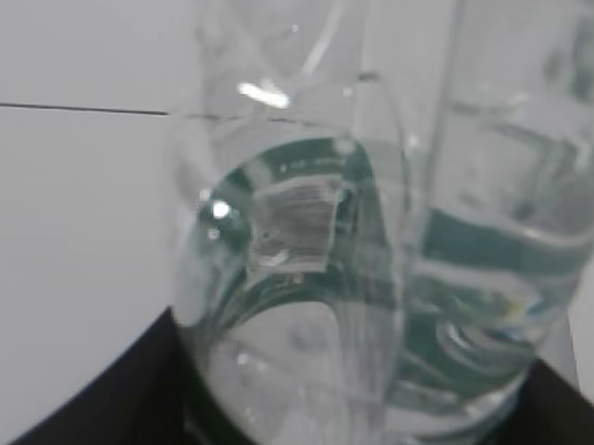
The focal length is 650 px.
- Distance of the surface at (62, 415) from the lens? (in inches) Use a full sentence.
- From the lens, the surface at (62, 415) is about 3.4 inches away.
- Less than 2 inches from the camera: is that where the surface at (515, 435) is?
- no
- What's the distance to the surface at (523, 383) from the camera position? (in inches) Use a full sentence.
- The distance from the camera to the surface at (523, 383) is 3.7 inches.
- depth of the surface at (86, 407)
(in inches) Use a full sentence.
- The z-distance from the camera to the surface at (86, 407) is 3.4 inches.
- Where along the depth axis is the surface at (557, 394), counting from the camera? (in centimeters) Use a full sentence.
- In camera coordinates, the surface at (557, 394) has a depth of 9.1 centimeters.
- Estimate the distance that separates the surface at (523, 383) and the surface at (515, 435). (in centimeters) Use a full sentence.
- The segment joining the surface at (523, 383) and the surface at (515, 435) has a length of 0.7 centimeters.
